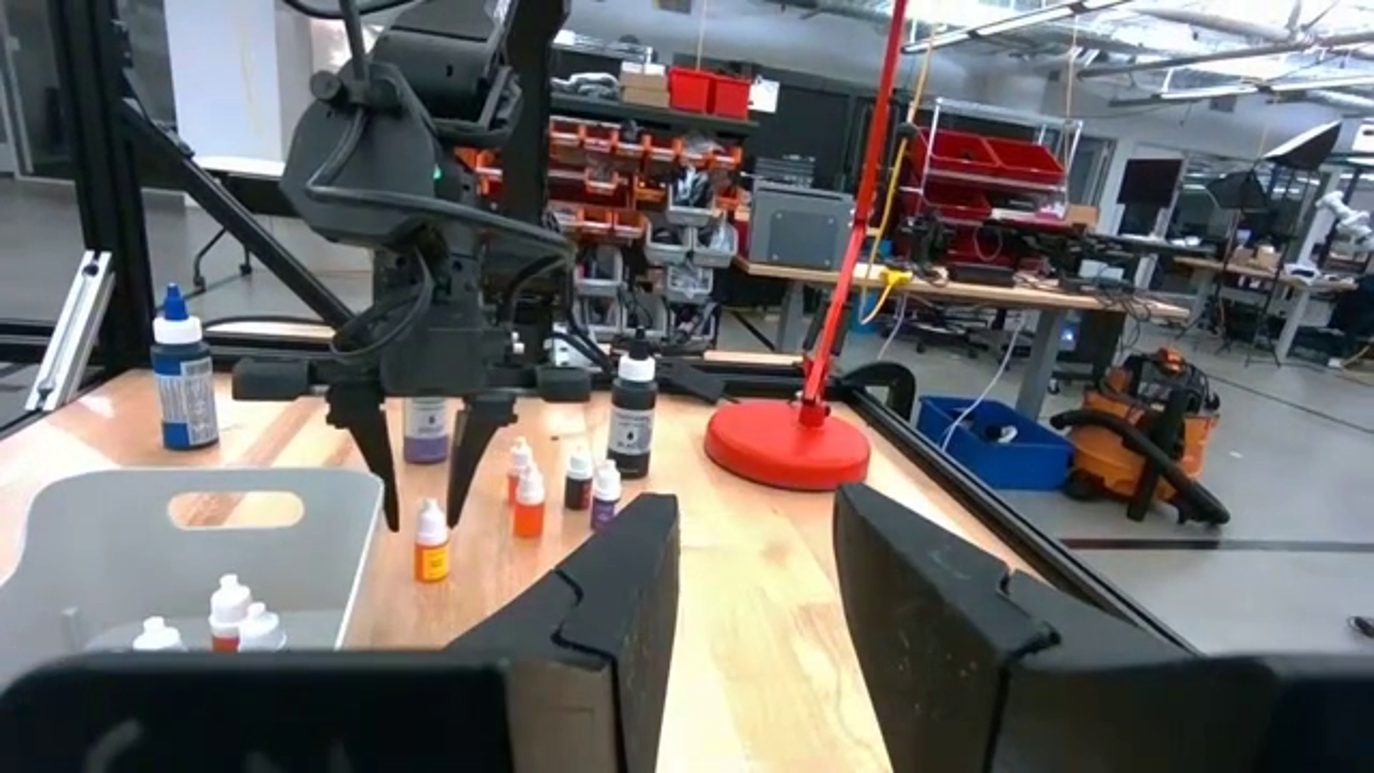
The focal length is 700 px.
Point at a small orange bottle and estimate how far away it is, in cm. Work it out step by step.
Position in the image: (531, 482)
Edge pixels: (529, 467), (529, 537)
Span in the image = 537 - 467 = 70 px
Physical span ≈ 4.6 cm
Depth = focal length * physical span / span in the image = 700 * 4.6 / 70 = 46.0 cm
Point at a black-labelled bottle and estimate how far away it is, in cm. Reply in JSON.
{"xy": [636, 389], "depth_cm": 52.6}
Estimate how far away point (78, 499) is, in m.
0.311
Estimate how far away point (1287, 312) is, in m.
4.995
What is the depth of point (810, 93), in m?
4.941
